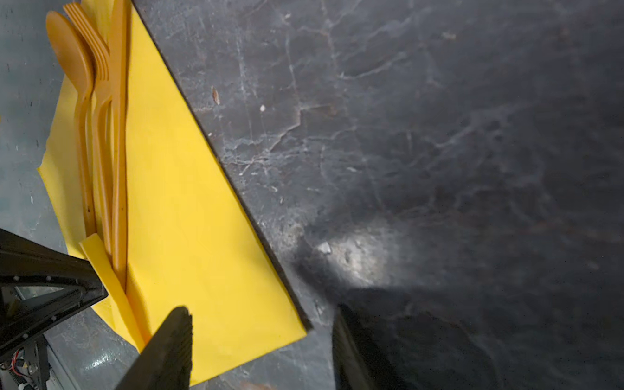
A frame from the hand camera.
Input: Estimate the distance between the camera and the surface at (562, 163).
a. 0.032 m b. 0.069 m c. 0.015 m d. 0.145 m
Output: b. 0.069 m
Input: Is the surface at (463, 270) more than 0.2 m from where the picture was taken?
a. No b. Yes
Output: a. No
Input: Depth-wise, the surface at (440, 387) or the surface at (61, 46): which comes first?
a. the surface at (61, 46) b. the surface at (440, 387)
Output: b. the surface at (440, 387)
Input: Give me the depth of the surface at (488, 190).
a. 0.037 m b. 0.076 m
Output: b. 0.076 m
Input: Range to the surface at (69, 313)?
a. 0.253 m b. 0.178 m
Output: b. 0.178 m
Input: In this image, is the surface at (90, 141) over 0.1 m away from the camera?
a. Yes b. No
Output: a. Yes
